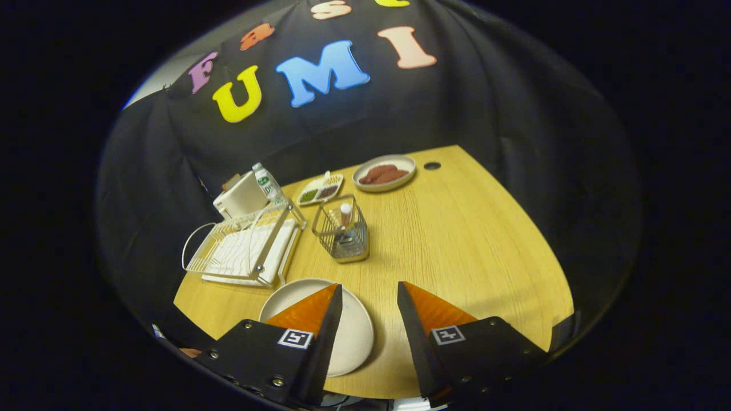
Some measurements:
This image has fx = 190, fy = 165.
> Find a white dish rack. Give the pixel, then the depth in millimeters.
x=245, y=248, 457 mm
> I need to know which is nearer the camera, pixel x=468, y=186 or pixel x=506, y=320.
Pixel x=506, y=320
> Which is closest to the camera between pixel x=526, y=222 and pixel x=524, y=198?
Pixel x=526, y=222
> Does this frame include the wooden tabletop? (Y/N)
Y
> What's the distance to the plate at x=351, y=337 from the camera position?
215 mm
